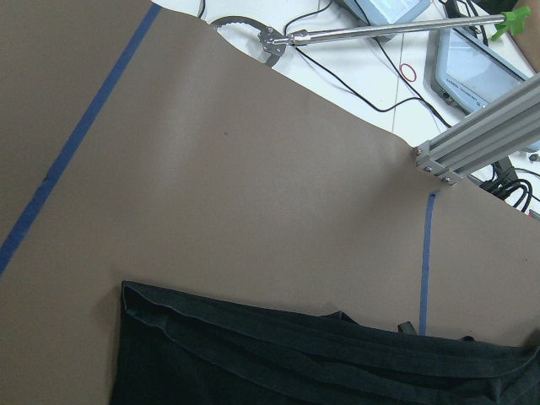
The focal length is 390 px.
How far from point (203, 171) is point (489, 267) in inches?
15.66

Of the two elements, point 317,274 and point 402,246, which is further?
point 402,246

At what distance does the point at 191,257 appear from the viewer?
1.144 feet

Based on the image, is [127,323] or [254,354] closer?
[127,323]

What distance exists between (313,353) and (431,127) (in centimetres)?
55.1

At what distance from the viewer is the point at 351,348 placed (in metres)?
0.38

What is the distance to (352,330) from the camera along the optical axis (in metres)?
0.39

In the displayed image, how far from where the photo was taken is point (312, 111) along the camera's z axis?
1.566 feet

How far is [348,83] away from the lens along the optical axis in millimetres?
693

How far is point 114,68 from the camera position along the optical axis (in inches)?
15.00

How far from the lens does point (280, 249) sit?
0.39 m

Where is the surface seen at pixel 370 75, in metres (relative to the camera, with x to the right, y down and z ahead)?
(0.186, -0.239, 0.726)

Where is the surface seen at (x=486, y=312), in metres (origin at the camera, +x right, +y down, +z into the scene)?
(0.268, 0.134, 0.487)

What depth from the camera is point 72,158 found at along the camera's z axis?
13.17 inches

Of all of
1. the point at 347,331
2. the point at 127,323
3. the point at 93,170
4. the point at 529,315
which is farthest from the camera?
the point at 529,315

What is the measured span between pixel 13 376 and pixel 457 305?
0.45m

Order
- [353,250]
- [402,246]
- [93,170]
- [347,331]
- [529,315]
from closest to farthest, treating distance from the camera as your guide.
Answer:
[93,170]
[347,331]
[353,250]
[402,246]
[529,315]

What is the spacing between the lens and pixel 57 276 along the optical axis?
299 millimetres

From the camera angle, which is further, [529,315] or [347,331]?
[529,315]

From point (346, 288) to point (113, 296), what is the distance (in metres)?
0.23

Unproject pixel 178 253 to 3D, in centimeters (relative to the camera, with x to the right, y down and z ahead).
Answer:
(-8.1, 4.3, 34.5)

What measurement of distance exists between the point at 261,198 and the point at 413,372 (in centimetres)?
23.8

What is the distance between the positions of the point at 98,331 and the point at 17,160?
15.1cm
